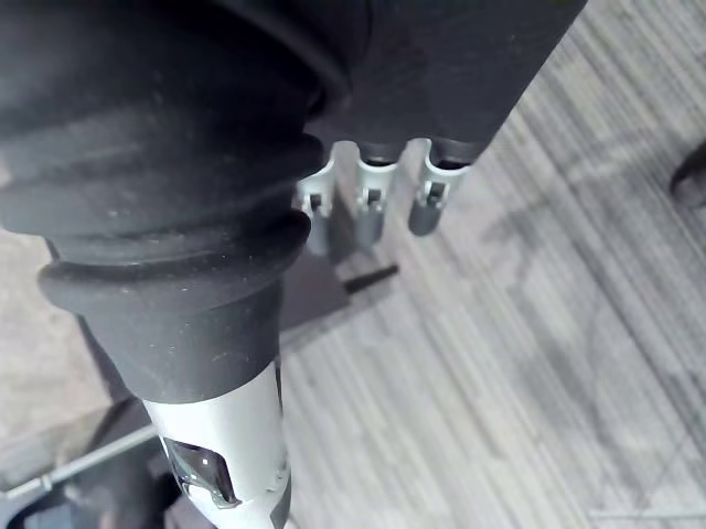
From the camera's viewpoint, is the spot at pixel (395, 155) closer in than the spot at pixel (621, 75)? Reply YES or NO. YES
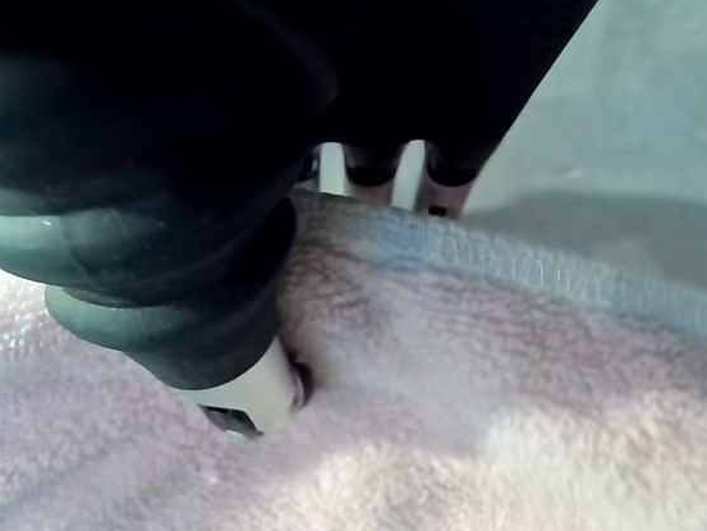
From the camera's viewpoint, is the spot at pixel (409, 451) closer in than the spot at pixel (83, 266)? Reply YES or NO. NO
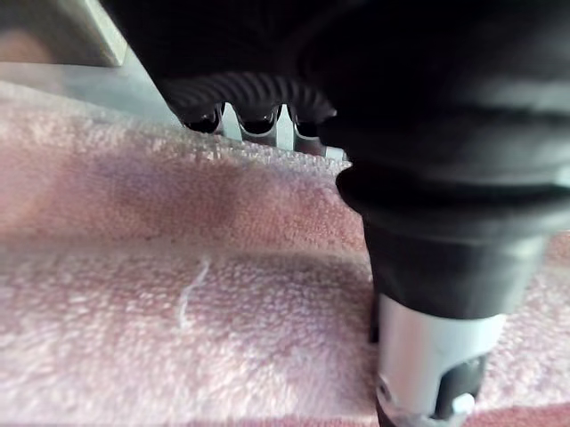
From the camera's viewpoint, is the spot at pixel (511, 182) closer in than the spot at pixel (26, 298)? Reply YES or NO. YES
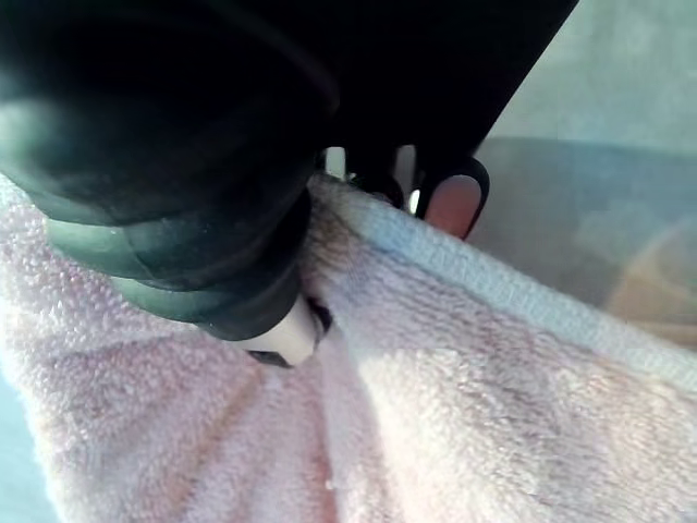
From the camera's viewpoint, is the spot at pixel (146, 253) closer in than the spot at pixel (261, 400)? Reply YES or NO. YES
